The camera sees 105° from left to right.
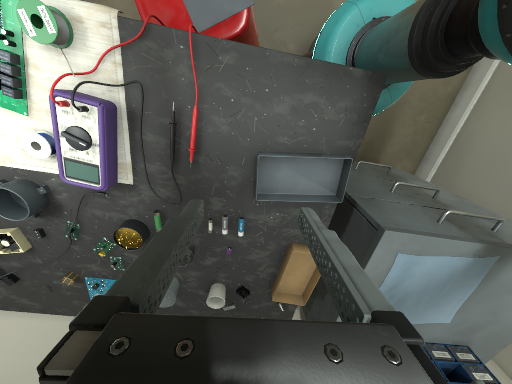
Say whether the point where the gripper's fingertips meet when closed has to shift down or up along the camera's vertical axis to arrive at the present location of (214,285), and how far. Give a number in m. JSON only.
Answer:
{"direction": "down", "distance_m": 0.254}

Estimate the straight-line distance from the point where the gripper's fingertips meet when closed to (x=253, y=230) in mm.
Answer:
341

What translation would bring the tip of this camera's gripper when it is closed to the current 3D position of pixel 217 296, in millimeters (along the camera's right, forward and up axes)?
(-101, 366, -267)

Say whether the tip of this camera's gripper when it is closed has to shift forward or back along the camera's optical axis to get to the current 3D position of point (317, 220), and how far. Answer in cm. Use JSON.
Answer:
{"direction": "back", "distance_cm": 2.3}

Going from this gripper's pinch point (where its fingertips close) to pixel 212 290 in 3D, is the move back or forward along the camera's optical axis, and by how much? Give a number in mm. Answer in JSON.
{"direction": "forward", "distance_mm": 386}

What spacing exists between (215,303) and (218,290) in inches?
1.89

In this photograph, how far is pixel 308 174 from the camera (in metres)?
0.436

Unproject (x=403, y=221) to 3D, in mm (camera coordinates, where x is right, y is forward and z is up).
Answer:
(356, 473, -71)

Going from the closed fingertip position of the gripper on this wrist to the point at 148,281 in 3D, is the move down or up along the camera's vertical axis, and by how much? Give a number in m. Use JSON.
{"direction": "down", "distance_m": 0.018}

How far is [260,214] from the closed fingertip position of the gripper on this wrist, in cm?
31.5

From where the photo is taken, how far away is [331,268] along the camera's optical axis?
0.333ft

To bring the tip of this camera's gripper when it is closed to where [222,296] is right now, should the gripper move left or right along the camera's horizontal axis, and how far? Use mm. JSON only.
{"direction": "left", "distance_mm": 89}

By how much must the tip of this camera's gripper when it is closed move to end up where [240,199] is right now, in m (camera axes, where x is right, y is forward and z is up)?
(-0.033, 0.294, 0.000)

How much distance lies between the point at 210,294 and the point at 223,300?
48 mm

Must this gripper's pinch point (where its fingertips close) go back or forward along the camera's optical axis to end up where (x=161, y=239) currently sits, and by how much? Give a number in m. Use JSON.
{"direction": "back", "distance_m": 0.063}

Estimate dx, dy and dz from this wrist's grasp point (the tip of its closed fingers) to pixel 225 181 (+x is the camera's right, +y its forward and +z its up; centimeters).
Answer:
(-6.5, 27.4, 4.1)

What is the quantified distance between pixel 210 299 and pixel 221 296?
51 mm

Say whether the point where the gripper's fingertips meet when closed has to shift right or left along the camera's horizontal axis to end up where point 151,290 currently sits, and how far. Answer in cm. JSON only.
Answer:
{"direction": "left", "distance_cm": 3.8}

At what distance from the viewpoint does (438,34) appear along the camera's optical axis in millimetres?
345

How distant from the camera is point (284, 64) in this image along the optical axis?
0.349 m
